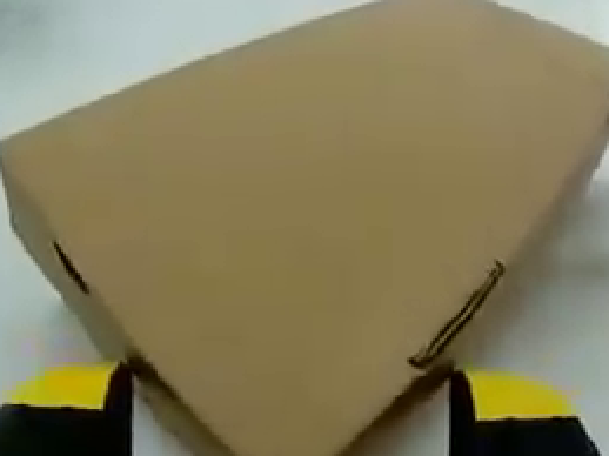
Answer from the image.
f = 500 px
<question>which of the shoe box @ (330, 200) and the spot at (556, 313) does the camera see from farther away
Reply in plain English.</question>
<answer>Between the shoe box @ (330, 200) and the spot at (556, 313), the greater distance from the camera belongs to the spot at (556, 313).</answer>
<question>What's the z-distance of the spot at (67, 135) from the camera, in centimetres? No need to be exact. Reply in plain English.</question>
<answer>The distance from the camera to the spot at (67, 135) is 15 cm.</answer>
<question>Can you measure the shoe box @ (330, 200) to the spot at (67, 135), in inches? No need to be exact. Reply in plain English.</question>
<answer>The 3D distance between the shoe box @ (330, 200) and the spot at (67, 135) comes to 4 in.</answer>
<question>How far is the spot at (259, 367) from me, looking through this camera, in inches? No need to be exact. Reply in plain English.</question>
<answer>From where the picture was taken, the spot at (259, 367) is about 4 in away.</answer>
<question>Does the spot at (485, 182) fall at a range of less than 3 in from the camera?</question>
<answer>No.</answer>
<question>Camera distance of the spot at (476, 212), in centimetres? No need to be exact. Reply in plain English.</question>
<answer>Seen from the camera, the spot at (476, 212) lies at a depth of 13 cm.</answer>
